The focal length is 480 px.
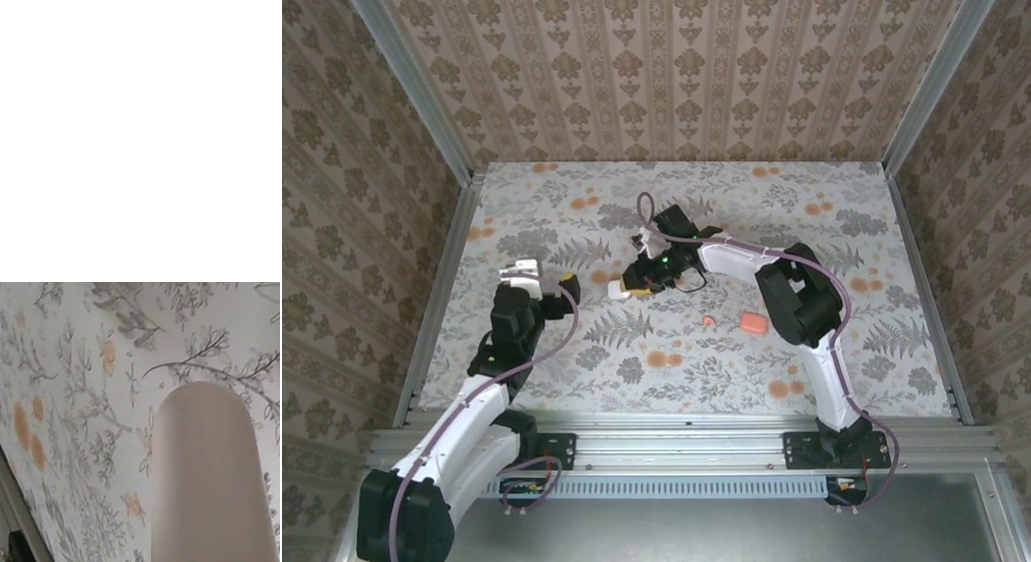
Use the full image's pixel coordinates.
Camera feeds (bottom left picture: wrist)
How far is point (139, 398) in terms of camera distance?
226 millimetres

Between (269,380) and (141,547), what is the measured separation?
0.134m

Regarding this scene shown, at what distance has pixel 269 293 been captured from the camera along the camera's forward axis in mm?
143

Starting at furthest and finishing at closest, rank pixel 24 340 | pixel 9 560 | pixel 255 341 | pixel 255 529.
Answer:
pixel 9 560, pixel 24 340, pixel 255 341, pixel 255 529

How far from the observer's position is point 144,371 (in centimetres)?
21.8

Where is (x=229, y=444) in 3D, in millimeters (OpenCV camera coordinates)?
(16, 4, 87)

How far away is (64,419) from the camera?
321 millimetres

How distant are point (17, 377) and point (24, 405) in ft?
0.076

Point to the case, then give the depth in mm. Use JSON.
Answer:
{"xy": [210, 524], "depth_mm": 77}

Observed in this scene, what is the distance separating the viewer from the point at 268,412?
15.1 centimetres

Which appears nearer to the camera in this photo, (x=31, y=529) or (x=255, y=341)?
(x=255, y=341)

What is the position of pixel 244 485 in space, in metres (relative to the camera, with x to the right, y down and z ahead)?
(0.018, 0.011, 0.082)

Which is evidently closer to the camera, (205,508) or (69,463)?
(205,508)

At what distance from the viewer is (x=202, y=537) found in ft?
0.248

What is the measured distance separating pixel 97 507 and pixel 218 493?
8.73 inches

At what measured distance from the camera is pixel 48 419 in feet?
1.145

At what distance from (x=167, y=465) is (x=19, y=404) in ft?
1.113

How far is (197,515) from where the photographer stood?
78 millimetres
